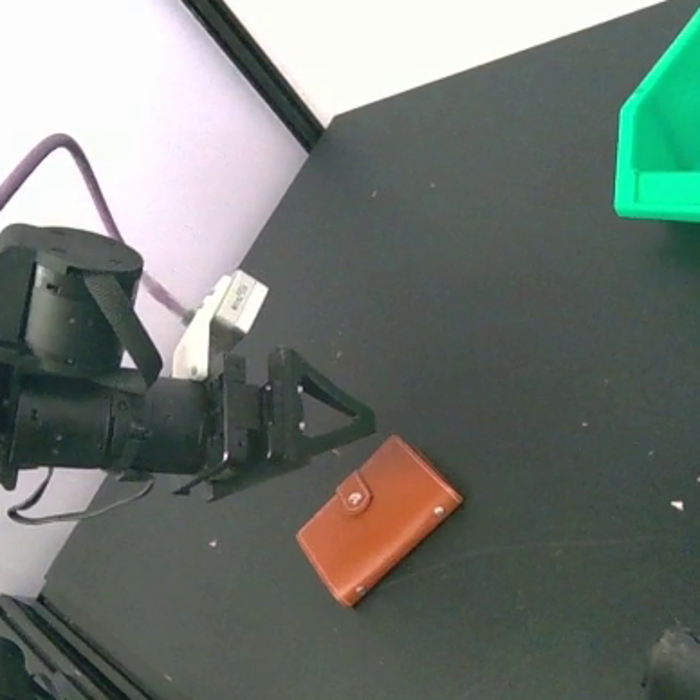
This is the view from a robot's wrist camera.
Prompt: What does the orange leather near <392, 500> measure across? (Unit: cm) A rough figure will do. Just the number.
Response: 11

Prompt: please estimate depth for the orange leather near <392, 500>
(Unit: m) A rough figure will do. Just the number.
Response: 0.48

